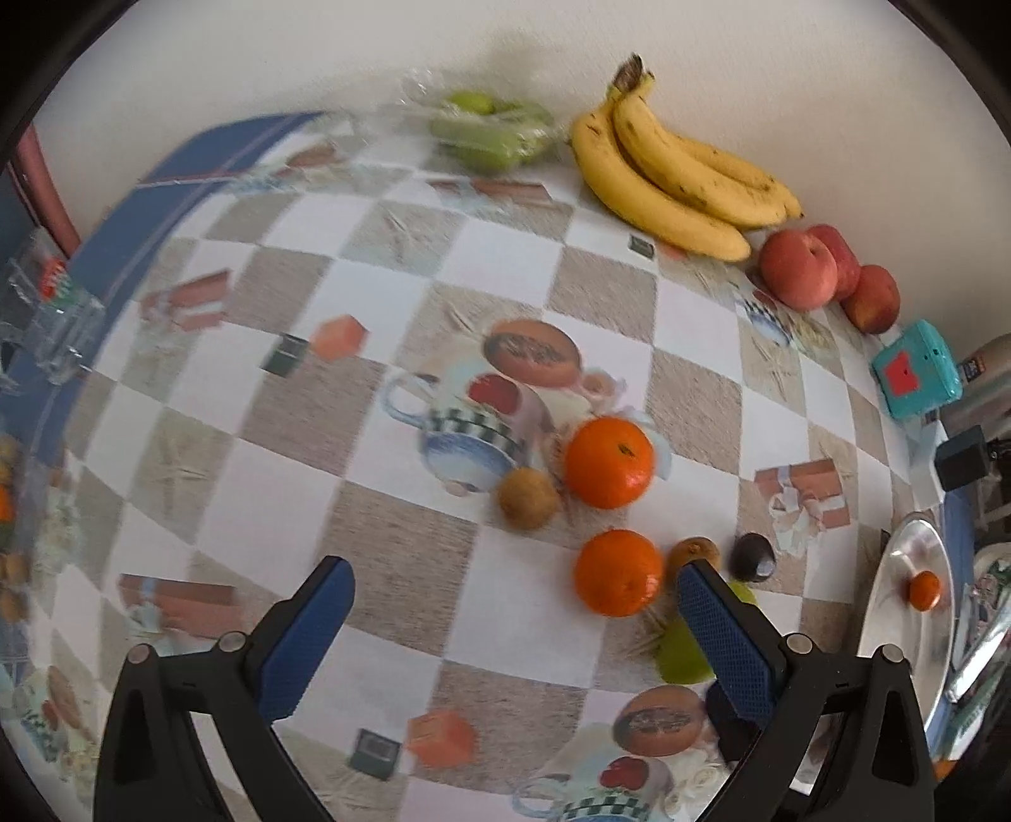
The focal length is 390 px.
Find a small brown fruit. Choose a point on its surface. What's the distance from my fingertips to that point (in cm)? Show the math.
Where the fingertips would meet: pixel (511, 546), depth ≈ 13.1 cm
Small brown fruit: pixel (528, 497), depth ≈ 15.3 cm
Ahead = object depth − fingertip depth = 15.3 − 13.1 = 2.2 cm
Right of the fingertips ≈ 0.7 cm
Down from the fingertips ≈ -1.4 cm
Distance = √(ahead² + right² + down²) = √(2.2² + 0.7² + (-1.4)²) = 2.7 cm
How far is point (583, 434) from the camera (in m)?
0.159
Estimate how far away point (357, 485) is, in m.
0.164
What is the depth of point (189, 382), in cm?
16.5
